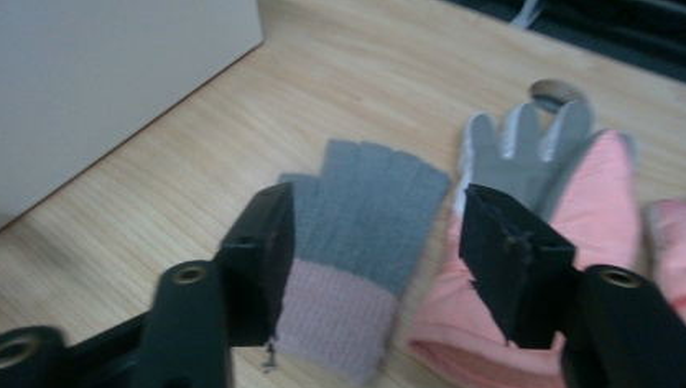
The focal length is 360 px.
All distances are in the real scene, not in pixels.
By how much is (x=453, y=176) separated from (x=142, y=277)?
0.22 m

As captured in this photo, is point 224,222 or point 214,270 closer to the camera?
point 214,270

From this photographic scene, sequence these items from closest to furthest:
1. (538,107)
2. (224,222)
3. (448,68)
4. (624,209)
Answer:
1. (624,209)
2. (224,222)
3. (538,107)
4. (448,68)

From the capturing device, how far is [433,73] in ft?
1.08

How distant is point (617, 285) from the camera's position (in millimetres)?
63

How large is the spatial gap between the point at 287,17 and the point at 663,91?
1.196 feet

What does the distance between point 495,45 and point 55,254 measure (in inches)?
15.98

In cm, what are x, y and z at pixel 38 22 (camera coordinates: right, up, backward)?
(-16.5, 9.3, -19.3)

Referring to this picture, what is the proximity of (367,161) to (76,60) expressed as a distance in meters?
0.19

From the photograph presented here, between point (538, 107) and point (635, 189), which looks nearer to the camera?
point (635, 189)

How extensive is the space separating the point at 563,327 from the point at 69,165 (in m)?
0.29

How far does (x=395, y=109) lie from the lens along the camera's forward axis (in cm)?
30.3

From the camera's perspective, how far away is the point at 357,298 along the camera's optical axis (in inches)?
7.75

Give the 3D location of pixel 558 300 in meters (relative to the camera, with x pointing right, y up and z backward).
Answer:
(0.043, -0.021, -0.071)

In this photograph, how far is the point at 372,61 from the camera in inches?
13.29

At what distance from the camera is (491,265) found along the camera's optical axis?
0.270 feet

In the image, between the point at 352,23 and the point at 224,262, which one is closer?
the point at 224,262

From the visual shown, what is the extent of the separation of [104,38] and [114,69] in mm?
21

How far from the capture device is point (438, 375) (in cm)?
19.0

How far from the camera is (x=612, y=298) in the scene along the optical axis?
5.9 centimetres

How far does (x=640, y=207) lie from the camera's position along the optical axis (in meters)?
0.25

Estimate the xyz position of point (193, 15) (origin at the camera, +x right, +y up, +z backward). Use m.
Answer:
(-0.113, 0.135, -0.269)

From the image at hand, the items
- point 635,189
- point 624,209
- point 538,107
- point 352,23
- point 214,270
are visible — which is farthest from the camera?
point 352,23
